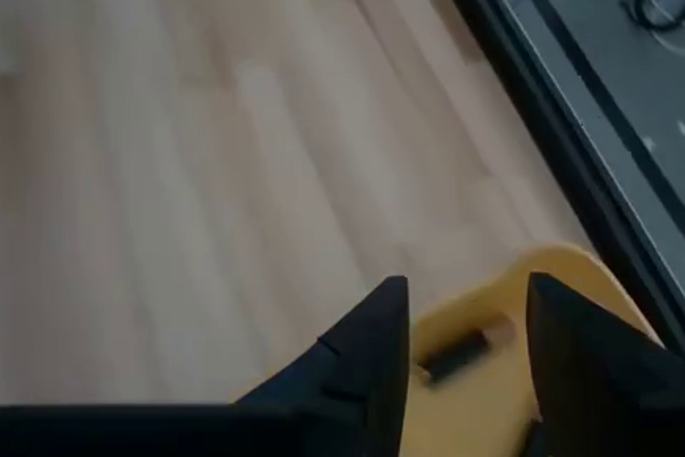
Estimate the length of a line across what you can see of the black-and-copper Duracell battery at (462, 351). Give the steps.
Physical size ≈ 4.7 cm
Opposite edges: (424, 374), (511, 323)
Apparent size = √((511 − 424)² + (374 − 323)²) = 101 px
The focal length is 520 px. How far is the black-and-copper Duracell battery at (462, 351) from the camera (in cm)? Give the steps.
Distance = focal length × physical size / apparent size = 520 × 4.7 / 101 = 24.2 cm
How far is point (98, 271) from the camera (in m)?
0.213
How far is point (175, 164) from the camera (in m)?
0.243
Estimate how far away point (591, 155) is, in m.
0.289
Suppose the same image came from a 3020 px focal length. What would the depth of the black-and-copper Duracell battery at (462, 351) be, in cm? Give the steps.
Distance = focal length × physical size / apparent size = 3020 × 4.7 / 101 = 140.5 cm
